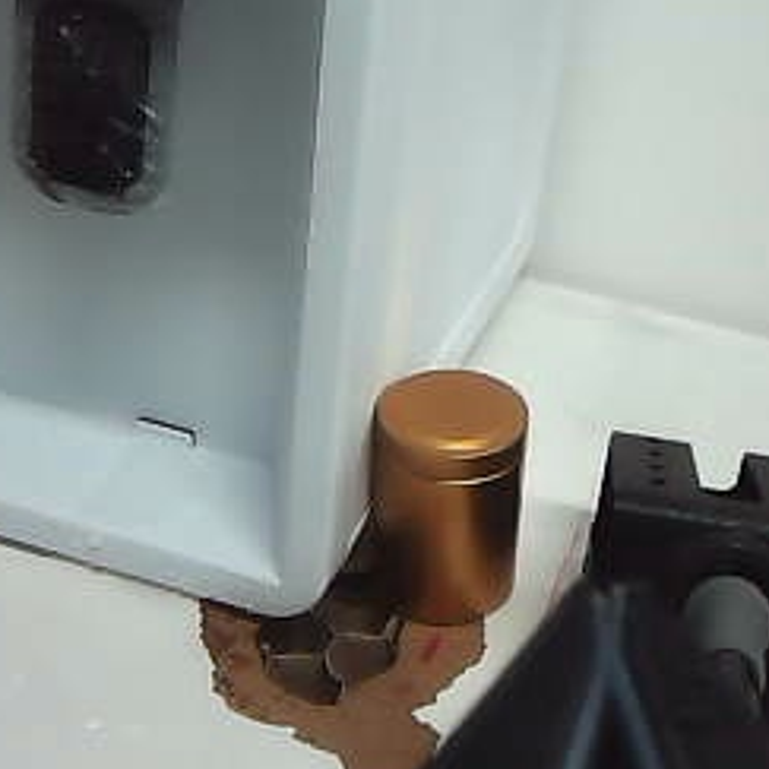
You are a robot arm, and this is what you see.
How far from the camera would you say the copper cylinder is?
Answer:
~16.7 inches.
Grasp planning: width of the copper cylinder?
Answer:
~1.7 inches.
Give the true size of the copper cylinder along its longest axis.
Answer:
~3.0 inches.
